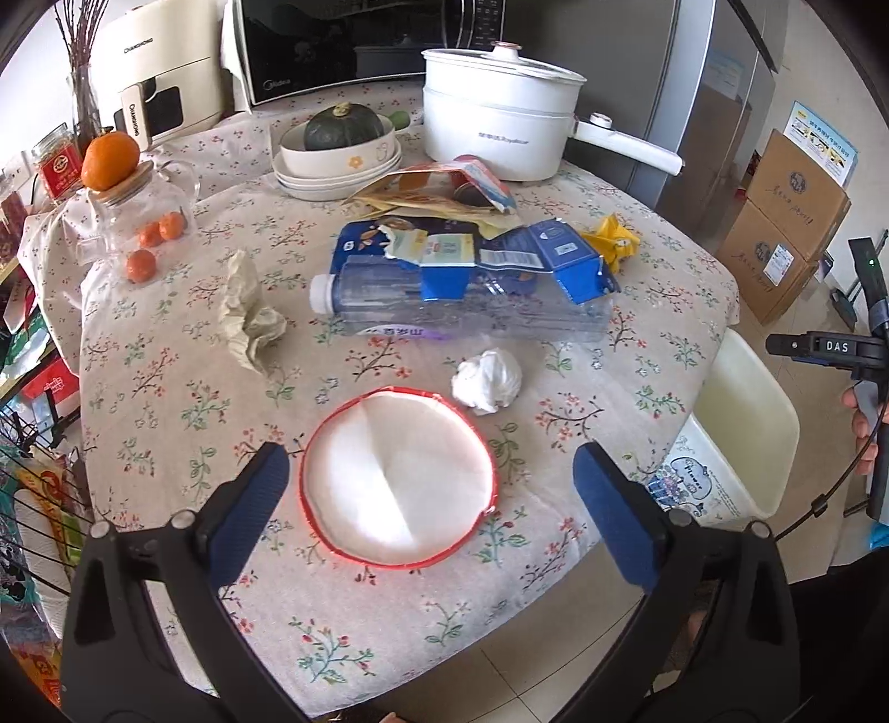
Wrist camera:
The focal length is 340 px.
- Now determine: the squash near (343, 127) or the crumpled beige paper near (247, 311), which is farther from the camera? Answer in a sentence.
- From the camera's viewpoint, the farther of the squash near (343, 127) and the crumpled beige paper near (247, 311) is the squash.
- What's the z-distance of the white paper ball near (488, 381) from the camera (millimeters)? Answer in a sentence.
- The distance between the lens and the white paper ball near (488, 381) is 213 millimeters.
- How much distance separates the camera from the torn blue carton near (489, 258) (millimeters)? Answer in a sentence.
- Seen from the camera, the torn blue carton near (489, 258) lies at a depth of 241 millimeters.
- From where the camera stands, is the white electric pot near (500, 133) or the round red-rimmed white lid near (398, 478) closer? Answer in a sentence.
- Of the white electric pot near (500, 133) and the round red-rimmed white lid near (398, 478), the camera is closer to the round red-rimmed white lid.
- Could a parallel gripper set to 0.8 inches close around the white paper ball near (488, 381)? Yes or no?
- no
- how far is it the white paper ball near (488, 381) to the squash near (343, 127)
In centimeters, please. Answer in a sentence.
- In the real scene, the white paper ball near (488, 381) and the squash near (343, 127) are separated by 33 centimeters, point to point.
